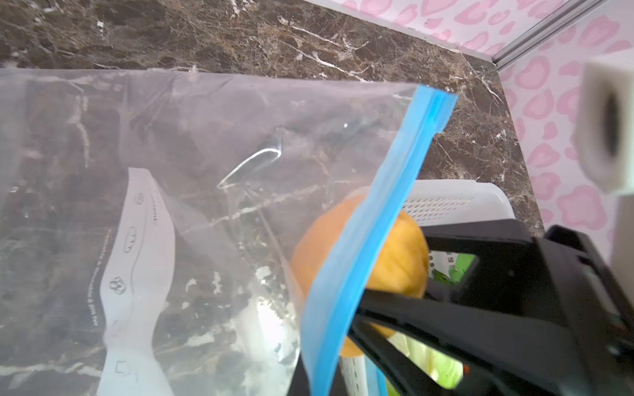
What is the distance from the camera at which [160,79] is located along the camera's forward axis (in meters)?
0.303

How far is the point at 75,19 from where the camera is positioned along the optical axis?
0.280 metres

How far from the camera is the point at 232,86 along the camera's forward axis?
1.116 ft

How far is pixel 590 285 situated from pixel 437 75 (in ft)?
1.743

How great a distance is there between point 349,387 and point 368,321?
137 millimetres

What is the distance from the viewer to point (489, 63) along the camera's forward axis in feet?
2.150

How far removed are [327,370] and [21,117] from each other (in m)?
0.333

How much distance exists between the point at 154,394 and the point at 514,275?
0.287 m

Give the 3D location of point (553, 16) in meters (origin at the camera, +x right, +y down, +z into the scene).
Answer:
(0.512, -0.367, 0.595)

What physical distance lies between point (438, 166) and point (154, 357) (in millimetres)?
466

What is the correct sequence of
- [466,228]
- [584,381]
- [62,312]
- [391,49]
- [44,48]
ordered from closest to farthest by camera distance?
1. [584,381]
2. [466,228]
3. [62,312]
4. [44,48]
5. [391,49]

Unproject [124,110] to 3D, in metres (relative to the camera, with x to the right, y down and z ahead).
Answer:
(-0.198, -0.085, 0.280)

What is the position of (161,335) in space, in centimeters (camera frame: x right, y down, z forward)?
(-14.2, 11.7, 24.8)

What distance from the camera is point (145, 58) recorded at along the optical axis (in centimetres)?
30.2

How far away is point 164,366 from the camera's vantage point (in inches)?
9.61

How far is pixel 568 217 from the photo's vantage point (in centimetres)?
61.5

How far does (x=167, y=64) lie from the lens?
0.311 m

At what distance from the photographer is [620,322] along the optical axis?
9.1cm

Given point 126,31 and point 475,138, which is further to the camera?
point 475,138

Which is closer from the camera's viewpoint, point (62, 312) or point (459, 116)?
point (62, 312)

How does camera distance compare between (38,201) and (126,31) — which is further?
(126,31)

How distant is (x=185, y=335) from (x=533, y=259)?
0.275m

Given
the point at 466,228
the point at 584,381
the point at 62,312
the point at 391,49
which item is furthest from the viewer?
the point at 391,49
